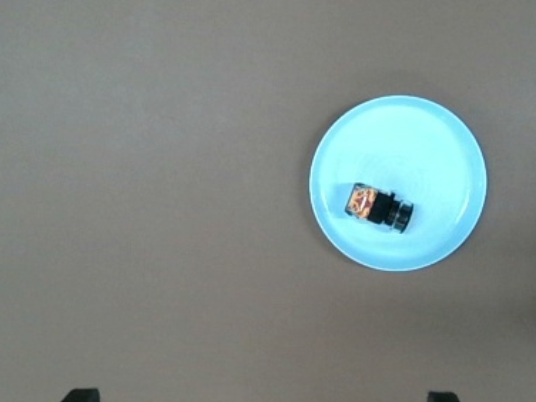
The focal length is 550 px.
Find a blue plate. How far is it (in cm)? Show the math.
Location: (405, 146)
Endpoints: (310, 183), (485, 183)
Span in the image = 485 − 310 = 175 px
True span ≈ 18.5 cm
Depth = focal length × true span ÷ span in the image = 550 × 18.5 ÷ 175 = 58.1 cm
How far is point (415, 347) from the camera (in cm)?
61.7
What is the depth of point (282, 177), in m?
0.603
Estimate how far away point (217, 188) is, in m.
0.607
